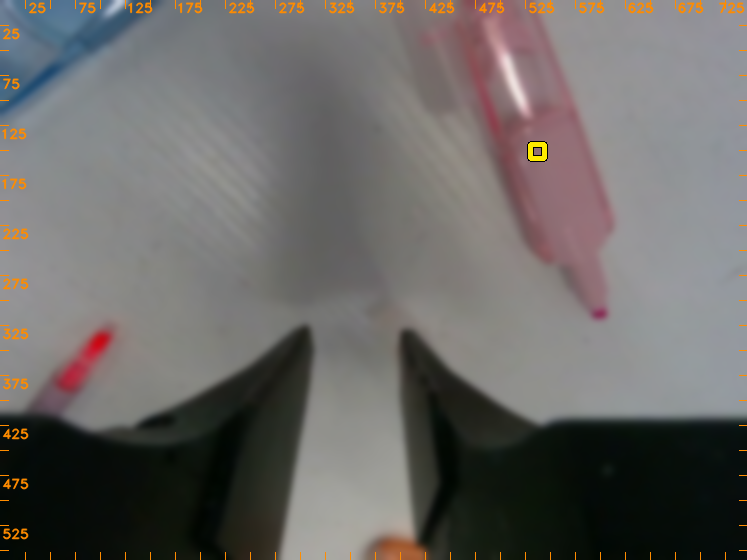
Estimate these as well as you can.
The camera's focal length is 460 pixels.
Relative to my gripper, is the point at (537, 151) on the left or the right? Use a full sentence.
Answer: For alignment with the point at (537, 151), the direction of travel is right.
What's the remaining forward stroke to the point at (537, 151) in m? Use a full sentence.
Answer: Along where the gripper points, the separation between its tips and the point at (537, 151) is 0.033 m.
